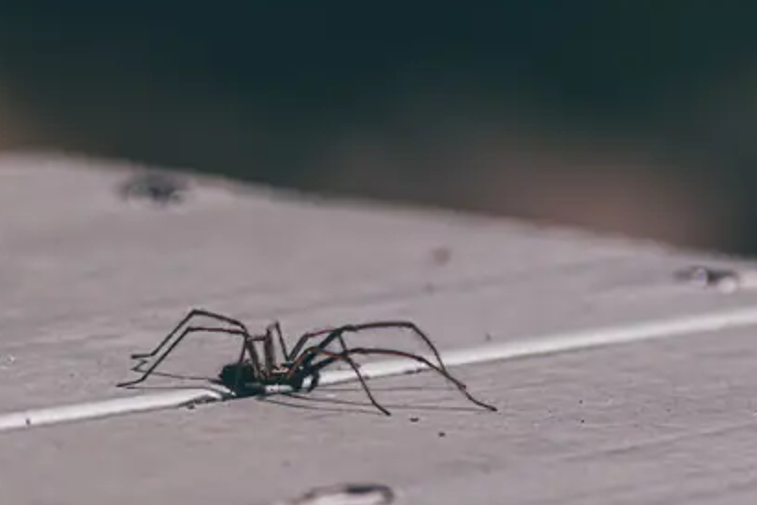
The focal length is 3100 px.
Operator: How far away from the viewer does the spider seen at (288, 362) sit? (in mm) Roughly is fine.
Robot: Approximately 384 millimetres.
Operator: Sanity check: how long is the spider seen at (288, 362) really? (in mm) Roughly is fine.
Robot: Approximately 45 millimetres.
